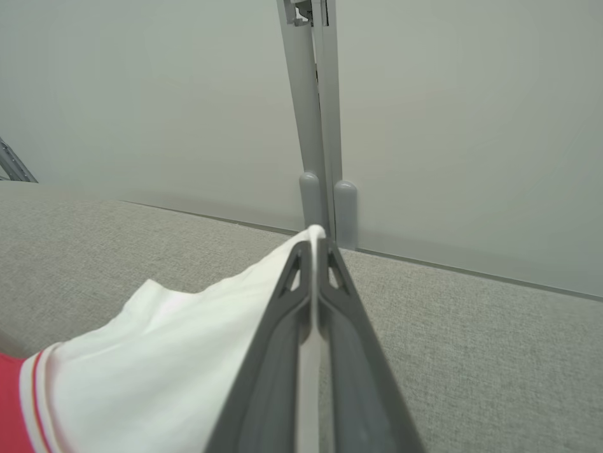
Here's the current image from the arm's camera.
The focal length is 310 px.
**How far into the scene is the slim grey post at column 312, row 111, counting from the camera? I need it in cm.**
45.5 cm.

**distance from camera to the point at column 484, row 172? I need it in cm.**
42.2 cm.

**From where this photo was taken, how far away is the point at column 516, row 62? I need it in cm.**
32.7 cm.

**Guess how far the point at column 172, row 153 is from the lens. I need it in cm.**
63.0 cm.

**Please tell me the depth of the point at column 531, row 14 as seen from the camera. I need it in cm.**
29.6 cm.

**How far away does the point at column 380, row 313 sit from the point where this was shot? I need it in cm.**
22.3 cm.

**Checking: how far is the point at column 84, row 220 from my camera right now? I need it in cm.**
33.3 cm.

